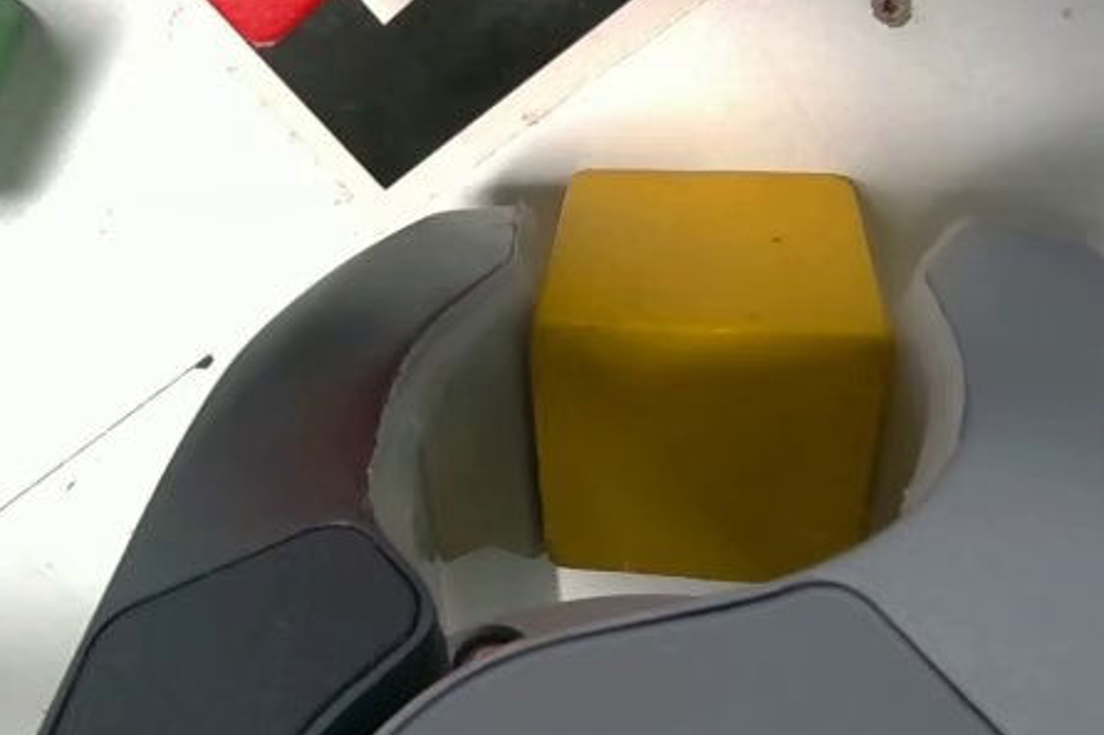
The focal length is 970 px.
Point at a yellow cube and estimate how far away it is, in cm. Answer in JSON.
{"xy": [711, 330], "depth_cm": 10.5}
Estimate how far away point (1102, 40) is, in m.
0.121
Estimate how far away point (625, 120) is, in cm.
13.7
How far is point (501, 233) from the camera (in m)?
0.111
